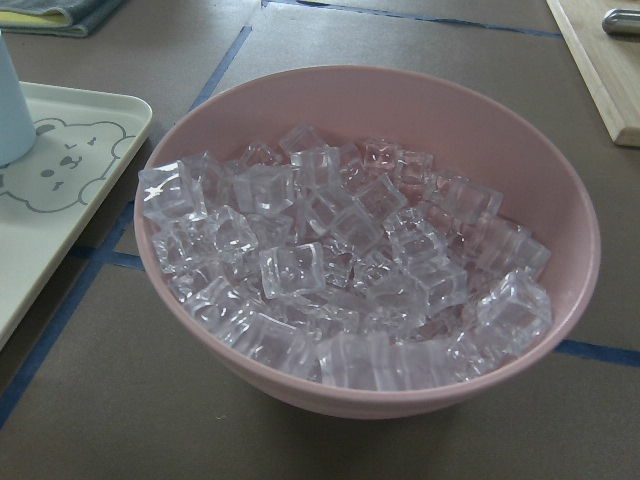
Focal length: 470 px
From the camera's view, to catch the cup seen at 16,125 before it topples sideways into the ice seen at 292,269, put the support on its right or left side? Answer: right
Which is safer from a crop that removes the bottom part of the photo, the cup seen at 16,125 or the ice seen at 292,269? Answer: the cup
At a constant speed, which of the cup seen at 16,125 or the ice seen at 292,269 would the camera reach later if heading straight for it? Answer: the cup
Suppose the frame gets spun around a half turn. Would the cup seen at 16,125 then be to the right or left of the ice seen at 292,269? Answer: right
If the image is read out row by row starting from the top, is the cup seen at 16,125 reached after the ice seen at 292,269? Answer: no
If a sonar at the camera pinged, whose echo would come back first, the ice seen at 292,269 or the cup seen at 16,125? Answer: the ice
